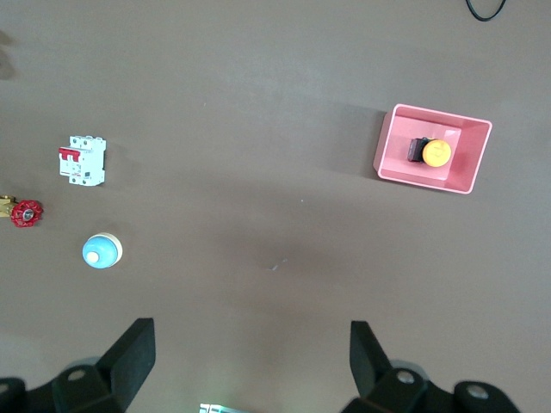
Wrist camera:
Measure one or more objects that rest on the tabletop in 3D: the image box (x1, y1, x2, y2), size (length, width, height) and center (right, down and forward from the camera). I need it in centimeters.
- white circuit breaker: [59, 136, 106, 186], [7.8, 4.4, 6.6], [-31.5, -7.8, 55.1] cm
- blue and white bottle: [83, 232, 123, 269], [5.7, 5.3, 4.2], [-31.0, 7.9, 59.7] cm

